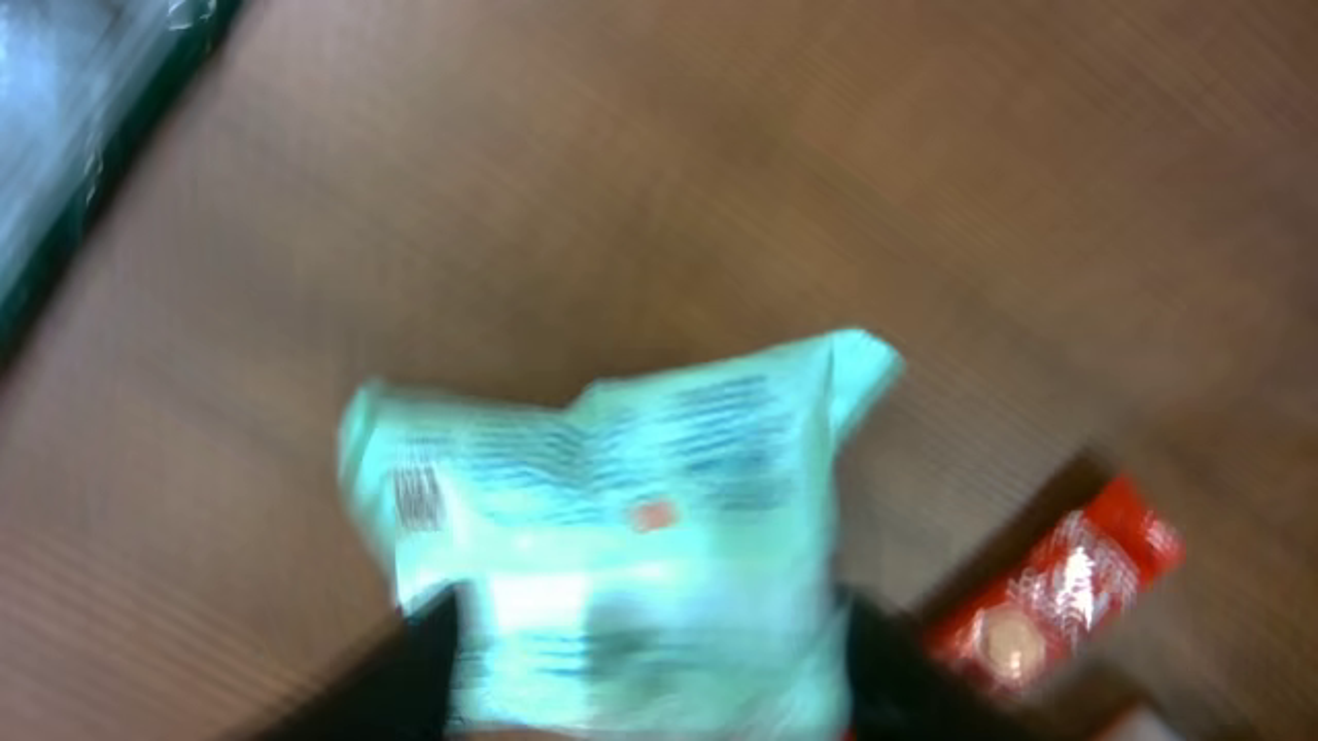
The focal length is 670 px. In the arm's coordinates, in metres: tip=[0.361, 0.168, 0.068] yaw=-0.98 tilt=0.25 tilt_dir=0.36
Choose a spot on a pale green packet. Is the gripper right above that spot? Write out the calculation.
Pale green packet: pixel (625, 513)
Spot straight below the gripper: (639, 483)
Error right in the image ≈ -0.003 m
Error up in the image ≈ -0.006 m
Image right, in the arm's axes = (cos(yaw), sin(yaw)) = (cos(-0.98), sin(-0.98)) = (0.557, -0.830)
Image up, in the arm's axes = (-sin(yaw), cos(yaw)) = (0.830, 0.557)
Move = error right × image right + error up × image up = -0.003 × (0.557, -0.830) + (-0.006) × (0.830, 0.557) = (-0.007, -0.001) m
Target = tip + move = (0.361, 0.168) + (-0.007, -0.001) = (0.354, 0.167) m
Length of the move = √((-0.007)² + (-0.001)²) = 0.007 m
Lined up (within 0.02 m)? 0.007 < 0.02, so yes
